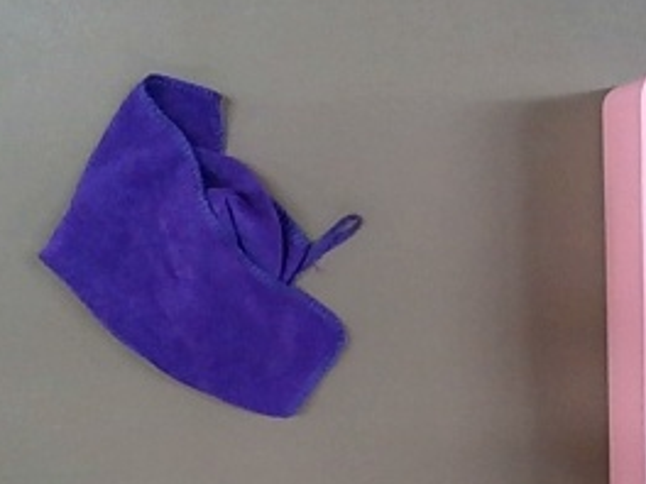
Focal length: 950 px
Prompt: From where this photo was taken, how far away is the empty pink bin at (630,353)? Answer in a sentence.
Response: From the lens, the empty pink bin at (630,353) is about 0.537 m away.

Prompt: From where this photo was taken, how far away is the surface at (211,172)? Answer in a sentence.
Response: From the lens, the surface at (211,172) is about 0.568 m away.

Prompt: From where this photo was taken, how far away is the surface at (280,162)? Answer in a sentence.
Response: From the lens, the surface at (280,162) is about 0.580 m away.

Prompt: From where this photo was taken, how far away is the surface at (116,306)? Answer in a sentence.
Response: From the lens, the surface at (116,306) is about 0.577 m away.

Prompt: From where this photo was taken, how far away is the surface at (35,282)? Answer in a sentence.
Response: From the lens, the surface at (35,282) is about 0.589 m away.

